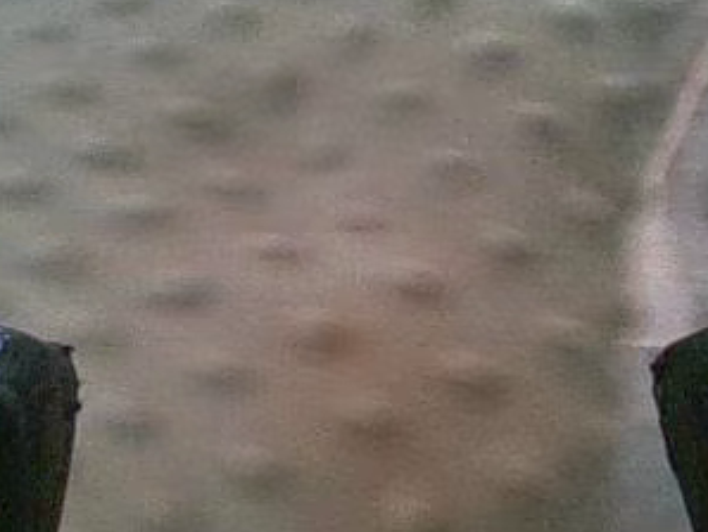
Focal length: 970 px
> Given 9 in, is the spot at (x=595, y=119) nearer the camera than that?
yes
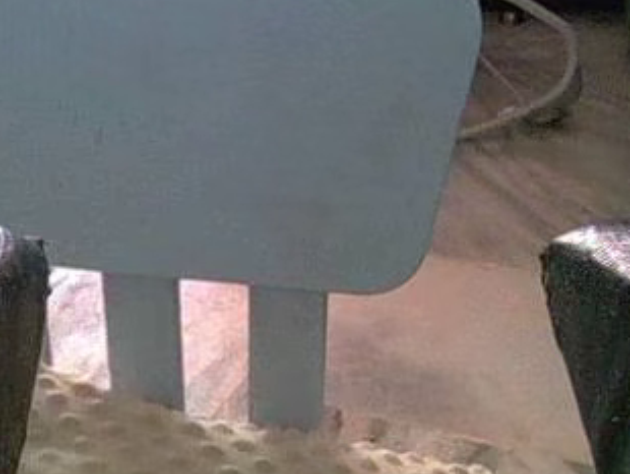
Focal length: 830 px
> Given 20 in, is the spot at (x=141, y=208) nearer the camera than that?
yes
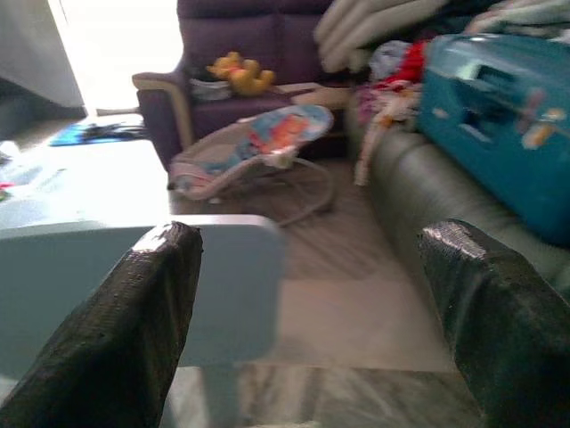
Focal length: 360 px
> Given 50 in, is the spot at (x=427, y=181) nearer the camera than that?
yes
